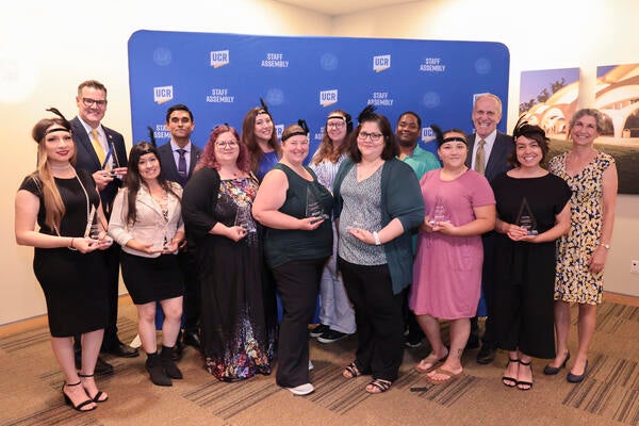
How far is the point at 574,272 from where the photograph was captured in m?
2.88

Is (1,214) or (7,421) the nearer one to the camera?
(7,421)

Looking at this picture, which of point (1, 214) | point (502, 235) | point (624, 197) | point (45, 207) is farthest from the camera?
point (624, 197)

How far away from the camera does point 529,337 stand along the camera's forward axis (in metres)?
2.89

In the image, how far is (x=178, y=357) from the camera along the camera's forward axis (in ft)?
11.3

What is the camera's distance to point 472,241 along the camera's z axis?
2.89 metres

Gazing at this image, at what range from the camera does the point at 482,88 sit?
4.18 m

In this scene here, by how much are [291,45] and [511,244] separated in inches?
94.0

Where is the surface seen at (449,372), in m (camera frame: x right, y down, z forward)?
(0.88, 1.08, 3.14)

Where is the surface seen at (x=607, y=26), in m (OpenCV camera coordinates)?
(2.89, -1.88, 4.65)

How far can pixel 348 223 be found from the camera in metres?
2.79

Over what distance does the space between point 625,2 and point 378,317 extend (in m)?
4.13

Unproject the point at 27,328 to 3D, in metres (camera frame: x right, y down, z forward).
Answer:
(-2.59, 1.03, 4.11)

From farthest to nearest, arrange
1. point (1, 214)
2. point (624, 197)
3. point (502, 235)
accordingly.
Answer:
1. point (624, 197)
2. point (1, 214)
3. point (502, 235)

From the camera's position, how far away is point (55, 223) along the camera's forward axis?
249 centimetres

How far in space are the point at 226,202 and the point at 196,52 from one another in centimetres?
160

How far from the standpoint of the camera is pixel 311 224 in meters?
2.74

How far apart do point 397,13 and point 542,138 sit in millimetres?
3985

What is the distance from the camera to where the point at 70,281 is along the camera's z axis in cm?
256

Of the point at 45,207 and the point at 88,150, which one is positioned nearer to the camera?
the point at 45,207

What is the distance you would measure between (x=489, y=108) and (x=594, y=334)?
2148 mm

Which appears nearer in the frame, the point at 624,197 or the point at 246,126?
the point at 246,126

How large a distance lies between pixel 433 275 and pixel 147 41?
277 cm
